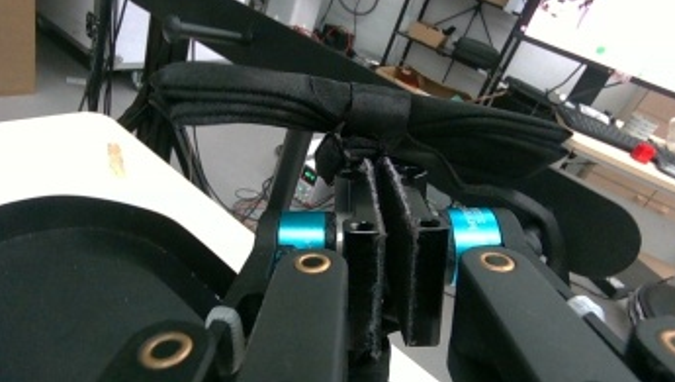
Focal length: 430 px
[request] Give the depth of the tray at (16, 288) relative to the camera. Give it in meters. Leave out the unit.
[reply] 0.24
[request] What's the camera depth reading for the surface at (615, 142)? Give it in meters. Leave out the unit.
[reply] 1.14
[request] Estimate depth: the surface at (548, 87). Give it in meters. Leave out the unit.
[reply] 2.58
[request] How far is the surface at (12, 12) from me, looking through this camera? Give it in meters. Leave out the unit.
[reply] 1.40
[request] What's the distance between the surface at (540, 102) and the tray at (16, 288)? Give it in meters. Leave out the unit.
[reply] 2.58
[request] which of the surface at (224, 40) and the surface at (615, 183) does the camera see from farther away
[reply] surface at (615, 183)
